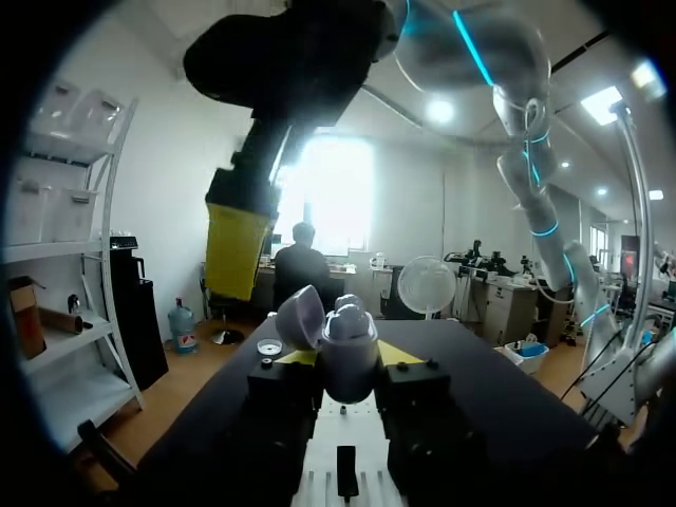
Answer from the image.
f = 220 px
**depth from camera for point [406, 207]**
Roughly 2.85 metres

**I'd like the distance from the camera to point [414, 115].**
Roughly 2.09 metres

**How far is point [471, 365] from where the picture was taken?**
Roughly 0.41 metres

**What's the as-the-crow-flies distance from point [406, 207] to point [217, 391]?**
Roughly 2.90 metres

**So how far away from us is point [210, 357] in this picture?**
Roughly 1.51 metres

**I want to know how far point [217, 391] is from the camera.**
Roughly 0.29 metres

